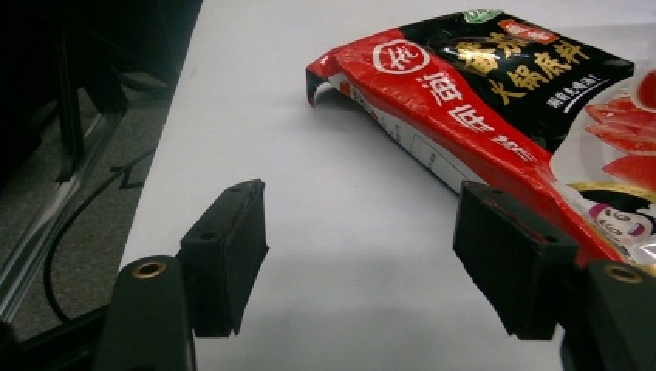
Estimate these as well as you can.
The camera is separated from the point at <75, 166> by forty inches.
Comparing how far the point at <88, 268> and the red packet at <478, 93> are from the camera, the nearer is the red packet at <478, 93>.
As the crow flies, the point at <75, 166> to the point at <153, 296> is forty-eight inches.
Of the point at <153, 296> and the point at <321, 51>, nearest the camera position is the point at <153, 296>.
The image puts the point at <290, 112> at a depth of eight inches.
Of the point at <299, 101> and the point at <101, 255>, the one nearer the lens is the point at <299, 101>.
